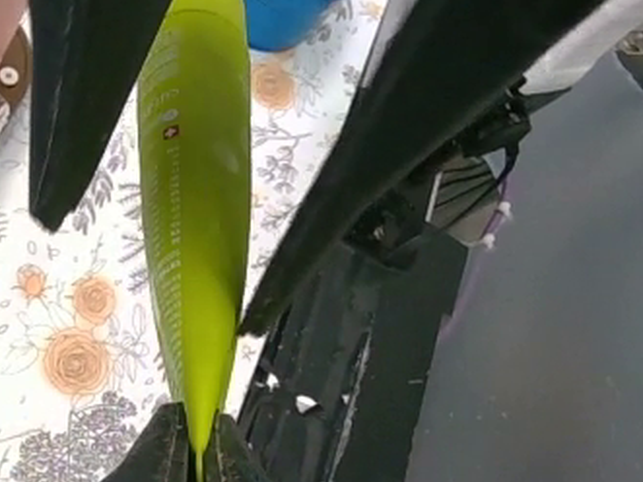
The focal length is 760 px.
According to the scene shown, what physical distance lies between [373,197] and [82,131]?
0.168ft

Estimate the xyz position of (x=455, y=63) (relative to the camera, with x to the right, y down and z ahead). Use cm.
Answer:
(1.7, -2.2, 10.4)

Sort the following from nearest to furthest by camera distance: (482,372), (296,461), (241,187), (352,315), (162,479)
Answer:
1. (162,479)
2. (241,187)
3. (296,461)
4. (352,315)
5. (482,372)

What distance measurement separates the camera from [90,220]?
0.471 meters

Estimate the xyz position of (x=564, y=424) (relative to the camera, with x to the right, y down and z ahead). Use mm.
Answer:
(190, 146, 622)

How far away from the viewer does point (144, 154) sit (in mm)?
166

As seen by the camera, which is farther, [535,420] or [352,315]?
[535,420]

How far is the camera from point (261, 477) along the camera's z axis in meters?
0.102

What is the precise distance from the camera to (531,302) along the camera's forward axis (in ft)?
2.127

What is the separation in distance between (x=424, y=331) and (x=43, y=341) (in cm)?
28.1

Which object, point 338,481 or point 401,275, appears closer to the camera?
point 338,481

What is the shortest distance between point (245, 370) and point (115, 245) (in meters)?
0.116

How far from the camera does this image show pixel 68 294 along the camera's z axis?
17.58 inches

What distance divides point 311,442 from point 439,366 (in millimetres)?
127

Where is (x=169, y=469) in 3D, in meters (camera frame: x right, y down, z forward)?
(-0.021, 0.032, 0.102)

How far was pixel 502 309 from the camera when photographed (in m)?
0.629

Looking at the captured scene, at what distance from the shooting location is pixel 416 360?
566mm

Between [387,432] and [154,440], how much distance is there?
43.4 cm

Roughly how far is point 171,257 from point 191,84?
0.155 ft

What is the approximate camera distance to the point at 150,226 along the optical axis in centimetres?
15.4

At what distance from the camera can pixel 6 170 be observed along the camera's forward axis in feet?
1.489

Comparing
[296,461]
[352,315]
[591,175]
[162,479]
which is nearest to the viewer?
[162,479]

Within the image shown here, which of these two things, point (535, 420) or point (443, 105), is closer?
point (443, 105)
